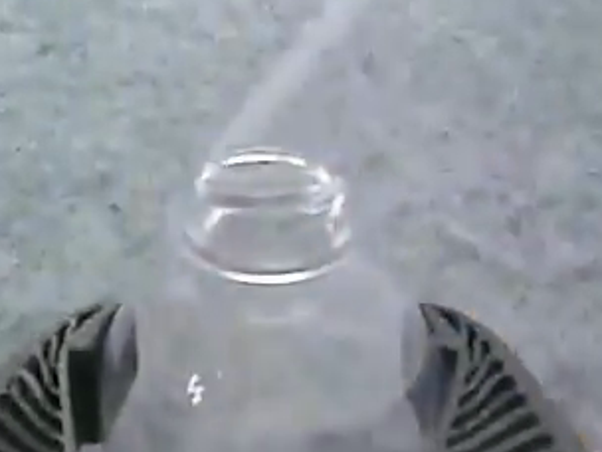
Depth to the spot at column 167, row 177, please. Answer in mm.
274 mm from the camera.
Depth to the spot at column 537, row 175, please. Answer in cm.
I'd say 29.9 cm.
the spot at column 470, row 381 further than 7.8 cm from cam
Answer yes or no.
yes
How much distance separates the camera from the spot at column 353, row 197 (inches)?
It's 11.1 in away.
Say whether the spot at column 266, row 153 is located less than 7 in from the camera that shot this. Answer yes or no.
no
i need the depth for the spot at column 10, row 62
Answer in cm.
Depth: 29.1 cm.
